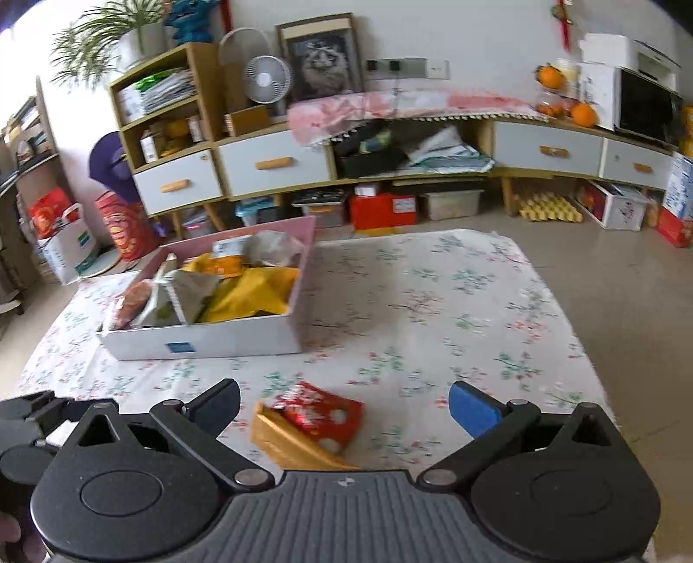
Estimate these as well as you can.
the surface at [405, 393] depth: 0.242 m
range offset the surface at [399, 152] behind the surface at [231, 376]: 0.677 m
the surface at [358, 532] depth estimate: 0.042 m
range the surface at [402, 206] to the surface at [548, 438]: 1.058 m
